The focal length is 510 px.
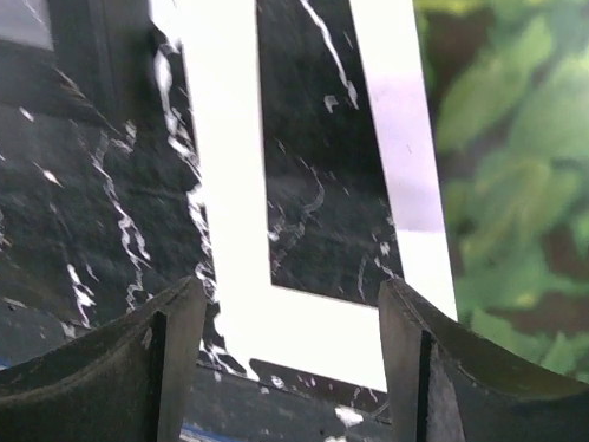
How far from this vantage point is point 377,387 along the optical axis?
23.5 centimetres

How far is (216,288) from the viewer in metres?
0.232

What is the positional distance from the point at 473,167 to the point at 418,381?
0.279 ft

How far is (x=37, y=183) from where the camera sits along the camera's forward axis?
0.231 metres

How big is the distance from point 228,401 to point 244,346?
5.3 centimetres

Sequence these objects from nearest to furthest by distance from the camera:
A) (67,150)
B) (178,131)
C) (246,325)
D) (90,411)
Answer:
(90,411)
(178,131)
(67,150)
(246,325)

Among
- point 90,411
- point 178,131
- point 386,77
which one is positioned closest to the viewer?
point 90,411

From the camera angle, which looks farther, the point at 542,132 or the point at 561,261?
the point at 561,261

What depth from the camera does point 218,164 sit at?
19.2 centimetres

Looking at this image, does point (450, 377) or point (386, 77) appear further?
point (386, 77)

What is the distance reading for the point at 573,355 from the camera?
7.26 inches

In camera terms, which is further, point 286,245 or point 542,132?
point 286,245

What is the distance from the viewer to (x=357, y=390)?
241 mm

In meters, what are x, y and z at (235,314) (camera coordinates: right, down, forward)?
(-0.027, 0.044, 0.238)

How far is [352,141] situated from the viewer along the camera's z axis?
0.168m

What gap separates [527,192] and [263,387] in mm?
169

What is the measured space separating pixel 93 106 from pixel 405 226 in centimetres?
11.0

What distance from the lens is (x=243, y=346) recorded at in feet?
0.820

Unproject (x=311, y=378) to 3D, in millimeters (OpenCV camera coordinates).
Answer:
(8, 77, 247)

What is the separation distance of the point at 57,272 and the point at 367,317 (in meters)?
0.161

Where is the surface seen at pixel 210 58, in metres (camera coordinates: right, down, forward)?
(-0.027, -0.053, 0.168)

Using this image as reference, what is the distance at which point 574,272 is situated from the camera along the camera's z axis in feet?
0.543

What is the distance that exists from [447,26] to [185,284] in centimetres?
9.9
